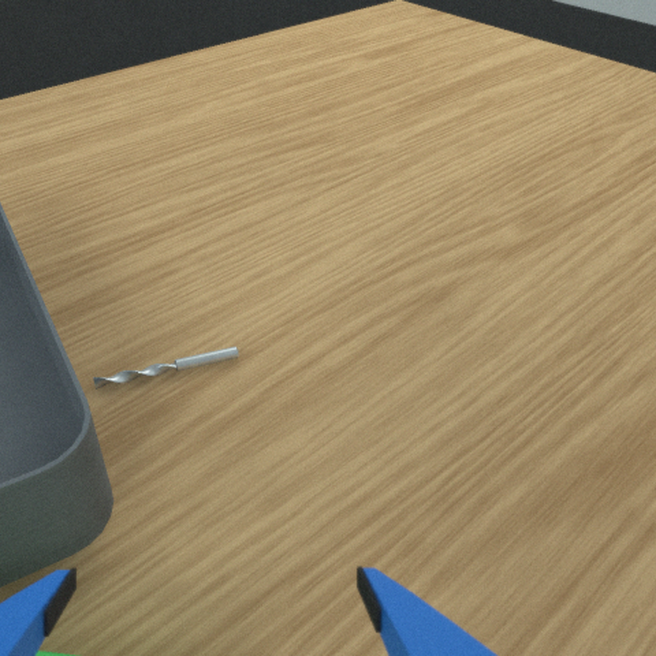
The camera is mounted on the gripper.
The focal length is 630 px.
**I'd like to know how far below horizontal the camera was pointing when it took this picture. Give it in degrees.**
41°

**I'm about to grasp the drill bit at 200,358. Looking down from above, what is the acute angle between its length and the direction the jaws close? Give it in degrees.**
17°

